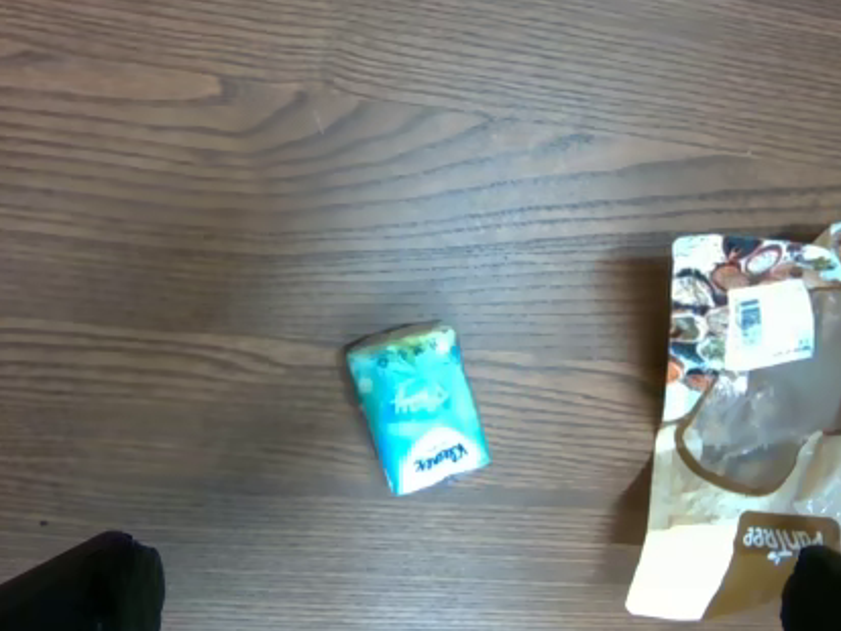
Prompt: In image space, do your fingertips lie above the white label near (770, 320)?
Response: No

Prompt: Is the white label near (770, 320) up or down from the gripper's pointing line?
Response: Down

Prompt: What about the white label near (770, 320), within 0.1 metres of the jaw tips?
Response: No

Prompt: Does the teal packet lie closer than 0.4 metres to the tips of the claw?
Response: Yes

